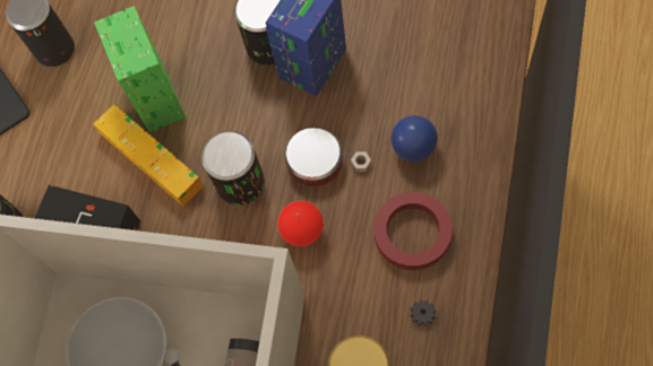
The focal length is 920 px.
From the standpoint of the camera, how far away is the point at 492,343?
1.718 meters

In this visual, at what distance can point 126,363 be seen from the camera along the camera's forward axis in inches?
50.53

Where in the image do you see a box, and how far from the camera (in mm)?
(139, 69), 1264 mm

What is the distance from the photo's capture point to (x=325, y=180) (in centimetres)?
134.7

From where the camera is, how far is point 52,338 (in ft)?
4.294

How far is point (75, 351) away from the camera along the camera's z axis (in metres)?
1.268

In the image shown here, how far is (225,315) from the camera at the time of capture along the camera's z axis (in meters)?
1.302

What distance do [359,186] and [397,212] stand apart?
7.0 cm

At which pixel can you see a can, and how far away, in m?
[233, 167], 1.267 m

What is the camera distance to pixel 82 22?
4.930 feet

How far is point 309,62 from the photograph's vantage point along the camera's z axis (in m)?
1.323

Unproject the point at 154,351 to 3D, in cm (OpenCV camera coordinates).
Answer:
(-24.0, 23.6, 128.1)

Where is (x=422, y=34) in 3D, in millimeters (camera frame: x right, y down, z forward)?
(152, -234, 1447)
